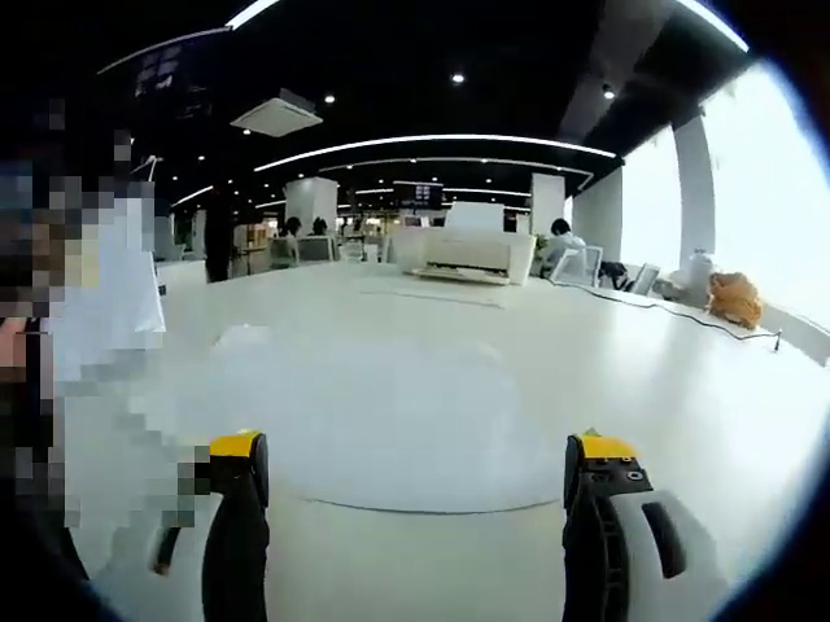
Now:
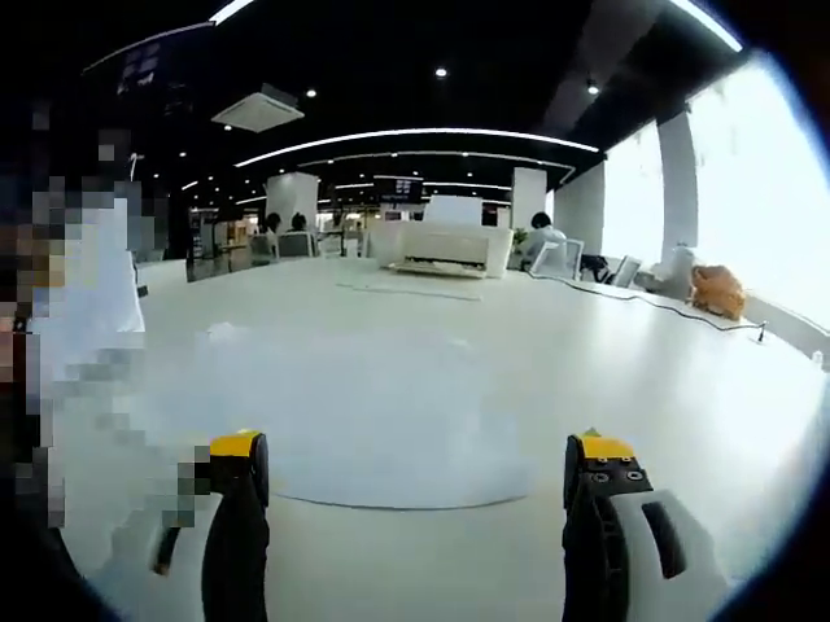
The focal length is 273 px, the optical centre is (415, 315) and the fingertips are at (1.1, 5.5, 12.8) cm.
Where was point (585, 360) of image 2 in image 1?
[604, 368]
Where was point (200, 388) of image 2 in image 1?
[216, 390]
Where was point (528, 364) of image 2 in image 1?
[553, 372]
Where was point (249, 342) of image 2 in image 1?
[265, 345]
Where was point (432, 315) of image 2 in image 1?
[457, 321]
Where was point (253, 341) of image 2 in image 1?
[269, 344]
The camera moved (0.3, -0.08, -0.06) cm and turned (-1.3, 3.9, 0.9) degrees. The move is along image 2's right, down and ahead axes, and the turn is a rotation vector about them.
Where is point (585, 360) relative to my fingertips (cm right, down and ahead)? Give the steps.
In image 1: (604, 368)
Lens distortion: too large to triangulate
Depth ≈ 24.1 cm
Right of the camera ≈ 17.6 cm
Down from the camera ≈ 4.8 cm
Offset = (right, down, depth) − fingertips = (17.6, 4.8, 24.1) − (1.1, 5.5, 12.8) = (16.5, -0.7, 11.3) cm
Is that point where the fingertips would close? no
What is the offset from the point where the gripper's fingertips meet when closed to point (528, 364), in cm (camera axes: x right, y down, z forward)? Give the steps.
In image 1: (553, 372)
Lens distortion: too large to triangulate
Depth ≈ 23.4 cm
Right of the camera ≈ 10.4 cm
Down from the camera ≈ 4.6 cm
Offset = (right, down, depth) − fingertips = (10.4, 4.6, 23.4) − (1.1, 5.5, 12.8) = (9.3, -0.9, 10.6) cm
Is that point where the fingertips would close? no
